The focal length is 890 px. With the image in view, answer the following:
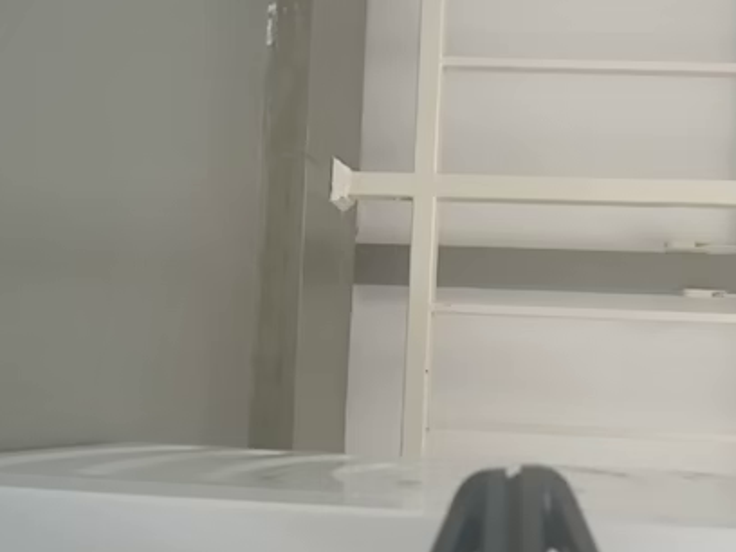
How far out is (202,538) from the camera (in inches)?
20.72

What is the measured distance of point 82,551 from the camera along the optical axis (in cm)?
55.1

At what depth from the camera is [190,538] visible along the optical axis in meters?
0.529

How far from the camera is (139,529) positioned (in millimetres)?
540

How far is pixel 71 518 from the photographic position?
555 mm
